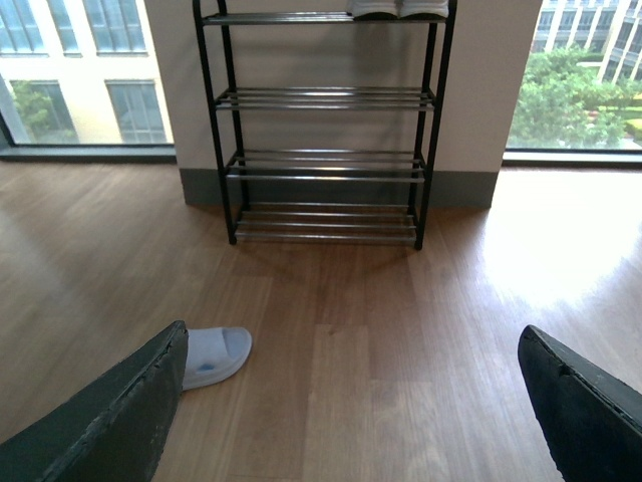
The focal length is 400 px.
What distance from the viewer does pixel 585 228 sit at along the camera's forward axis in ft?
3.709

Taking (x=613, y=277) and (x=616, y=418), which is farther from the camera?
(x=613, y=277)

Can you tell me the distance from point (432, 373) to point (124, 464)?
69.8cm

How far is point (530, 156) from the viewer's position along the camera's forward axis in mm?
1480

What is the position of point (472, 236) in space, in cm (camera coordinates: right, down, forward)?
(41.5, -2.6, 109.0)

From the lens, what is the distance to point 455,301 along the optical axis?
856mm

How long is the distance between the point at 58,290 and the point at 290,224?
1.881 feet

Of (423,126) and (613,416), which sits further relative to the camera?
(423,126)

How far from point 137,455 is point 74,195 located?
4.844 feet

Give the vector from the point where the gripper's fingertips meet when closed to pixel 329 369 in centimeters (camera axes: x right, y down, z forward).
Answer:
(0.7, 19.7, 61.3)

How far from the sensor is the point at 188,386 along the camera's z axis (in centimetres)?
67.2

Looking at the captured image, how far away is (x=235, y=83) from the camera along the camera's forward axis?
1.036 metres

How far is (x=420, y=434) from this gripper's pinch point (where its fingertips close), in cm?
59.6

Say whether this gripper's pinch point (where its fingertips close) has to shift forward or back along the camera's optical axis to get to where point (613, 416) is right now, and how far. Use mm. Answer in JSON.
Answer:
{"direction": "back", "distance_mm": 31}

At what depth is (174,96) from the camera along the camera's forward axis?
1.080 metres

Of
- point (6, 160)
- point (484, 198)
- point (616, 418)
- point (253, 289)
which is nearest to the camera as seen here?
point (616, 418)

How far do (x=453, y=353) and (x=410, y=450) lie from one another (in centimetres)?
21.2

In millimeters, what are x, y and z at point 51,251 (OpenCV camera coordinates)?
(-701, 15, 1028)

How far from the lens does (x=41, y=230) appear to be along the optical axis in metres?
1.117

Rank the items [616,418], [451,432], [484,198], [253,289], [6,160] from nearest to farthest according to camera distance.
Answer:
[616,418]
[451,432]
[253,289]
[484,198]
[6,160]

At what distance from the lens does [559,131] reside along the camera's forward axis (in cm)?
148.2

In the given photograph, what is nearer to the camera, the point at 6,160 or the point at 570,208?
the point at 570,208

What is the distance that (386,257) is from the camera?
3.273ft

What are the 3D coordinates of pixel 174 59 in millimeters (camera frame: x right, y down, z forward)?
(-381, -481, 1025)

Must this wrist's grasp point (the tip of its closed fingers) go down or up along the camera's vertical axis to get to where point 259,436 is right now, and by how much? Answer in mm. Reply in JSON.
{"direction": "down", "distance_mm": 271}

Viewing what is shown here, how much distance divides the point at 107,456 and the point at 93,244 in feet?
3.748

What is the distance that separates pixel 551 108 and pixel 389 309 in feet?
3.696
